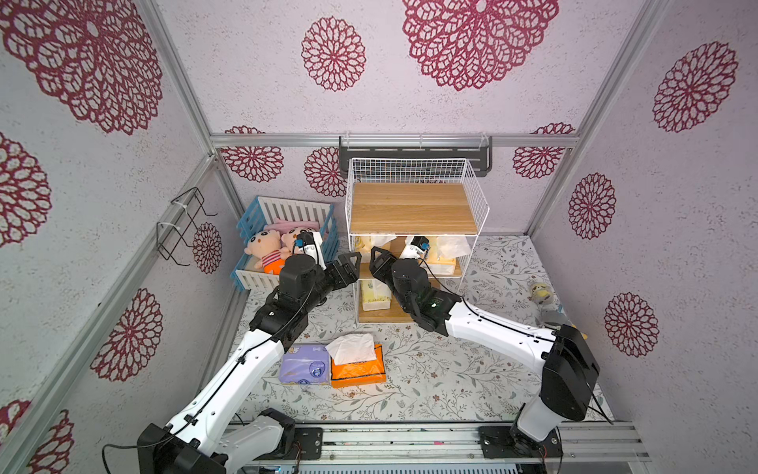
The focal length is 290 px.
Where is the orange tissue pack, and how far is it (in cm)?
(357, 360), 82.0 cm
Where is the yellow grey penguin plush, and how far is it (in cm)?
(542, 293), 99.7 cm
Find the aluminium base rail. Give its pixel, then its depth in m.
(262, 446), 0.588 m
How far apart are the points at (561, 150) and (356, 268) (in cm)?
85.9
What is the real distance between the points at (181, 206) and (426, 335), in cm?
81.1
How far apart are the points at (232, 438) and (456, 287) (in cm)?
81.2
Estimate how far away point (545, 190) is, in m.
1.124
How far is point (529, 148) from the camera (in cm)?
100.9
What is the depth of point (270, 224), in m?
1.158
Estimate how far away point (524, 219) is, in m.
1.251
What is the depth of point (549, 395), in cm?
47.7
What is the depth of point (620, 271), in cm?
82.6
